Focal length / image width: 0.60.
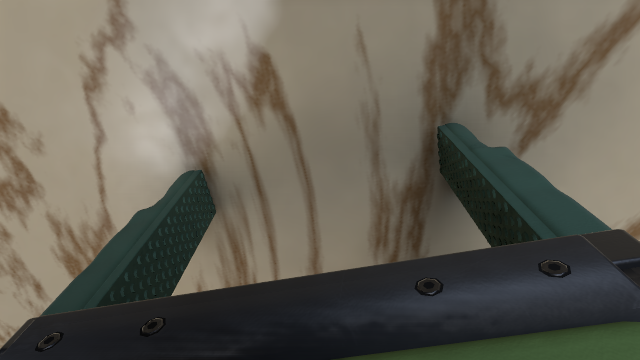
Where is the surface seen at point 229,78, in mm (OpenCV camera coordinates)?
(-39, -44, 169)

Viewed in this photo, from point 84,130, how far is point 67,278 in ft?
0.296

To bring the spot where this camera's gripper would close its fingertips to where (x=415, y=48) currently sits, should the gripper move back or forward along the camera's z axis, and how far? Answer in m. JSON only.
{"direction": "back", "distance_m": 0.023}

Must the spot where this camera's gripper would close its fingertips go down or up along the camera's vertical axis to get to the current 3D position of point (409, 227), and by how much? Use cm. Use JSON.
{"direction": "down", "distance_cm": 2.8}

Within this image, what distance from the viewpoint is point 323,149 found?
18.1cm

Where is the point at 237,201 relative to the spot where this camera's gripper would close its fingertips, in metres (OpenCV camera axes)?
(-0.041, 0.015, 0.008)

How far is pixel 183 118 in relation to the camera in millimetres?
177

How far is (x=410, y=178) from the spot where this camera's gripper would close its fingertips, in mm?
43

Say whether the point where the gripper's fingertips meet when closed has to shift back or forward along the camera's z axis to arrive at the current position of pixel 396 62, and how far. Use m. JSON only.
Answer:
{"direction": "back", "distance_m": 0.021}

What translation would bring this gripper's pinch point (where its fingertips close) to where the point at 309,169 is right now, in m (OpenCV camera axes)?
(-0.005, -0.001, 0.000)

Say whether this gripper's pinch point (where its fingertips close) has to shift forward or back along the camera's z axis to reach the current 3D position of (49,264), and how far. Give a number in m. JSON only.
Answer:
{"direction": "forward", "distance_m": 0.026}

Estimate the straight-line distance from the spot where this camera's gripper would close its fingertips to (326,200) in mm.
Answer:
16

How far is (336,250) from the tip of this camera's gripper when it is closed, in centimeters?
4.6

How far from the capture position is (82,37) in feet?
0.536

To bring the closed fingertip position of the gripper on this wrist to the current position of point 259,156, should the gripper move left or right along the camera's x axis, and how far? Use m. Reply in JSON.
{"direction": "left", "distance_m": 0.029}

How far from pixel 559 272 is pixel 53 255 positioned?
23.4 cm

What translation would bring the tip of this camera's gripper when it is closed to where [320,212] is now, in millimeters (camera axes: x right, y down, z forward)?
(0, 21, 9)

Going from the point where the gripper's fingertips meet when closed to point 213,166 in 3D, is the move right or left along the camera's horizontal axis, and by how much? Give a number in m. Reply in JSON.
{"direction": "left", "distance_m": 0.051}

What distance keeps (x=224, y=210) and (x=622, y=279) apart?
0.543ft

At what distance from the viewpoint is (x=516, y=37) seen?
0.160 meters
